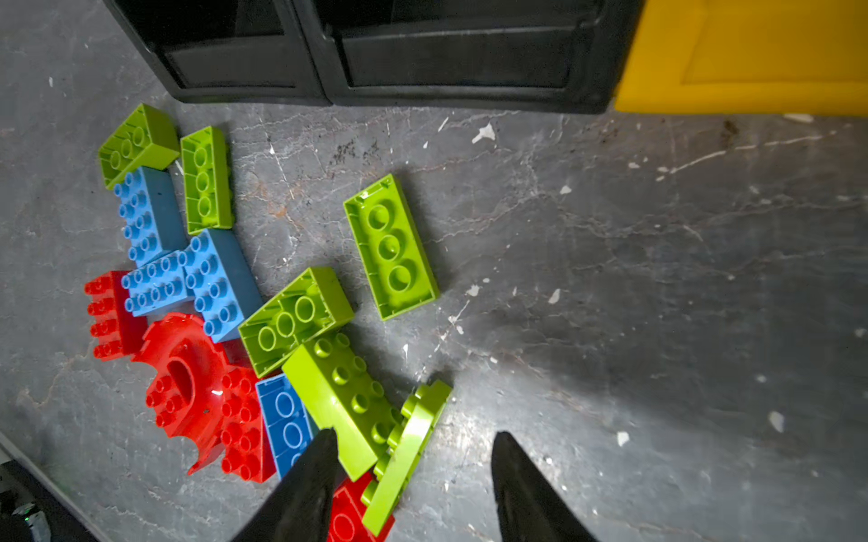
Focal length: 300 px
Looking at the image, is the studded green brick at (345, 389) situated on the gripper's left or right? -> Left
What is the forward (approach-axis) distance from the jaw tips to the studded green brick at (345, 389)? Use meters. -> 0.049 meters
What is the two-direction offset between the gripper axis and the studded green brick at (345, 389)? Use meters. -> Left: 0.034 meters / down: 0.030 meters
